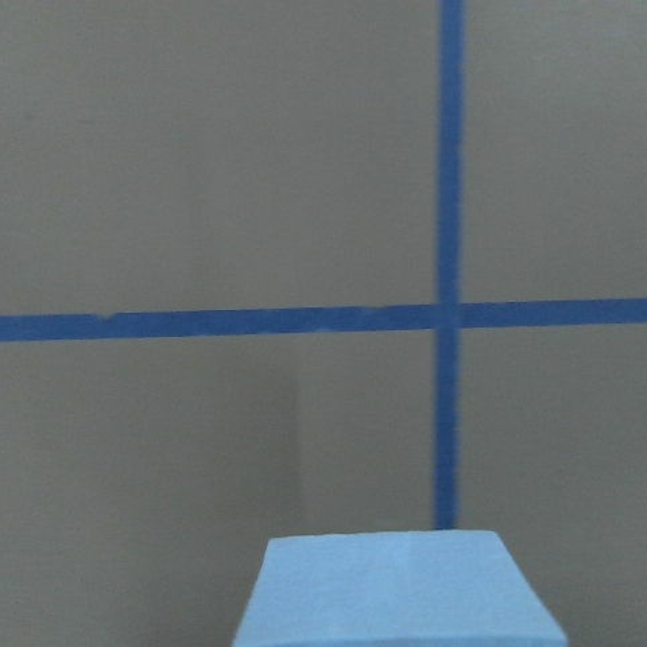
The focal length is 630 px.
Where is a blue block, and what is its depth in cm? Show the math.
Location: (441, 587)
Edges: (255, 589), (530, 589)
Span in the image = 530 - 255 = 275 px
Real span ≈ 6.0 cm
Depth = focal length · real span / span in the image = 630 · 6.0 / 275 = 13.7 cm
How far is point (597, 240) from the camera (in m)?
0.25
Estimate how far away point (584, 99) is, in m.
0.25
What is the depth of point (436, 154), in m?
0.25
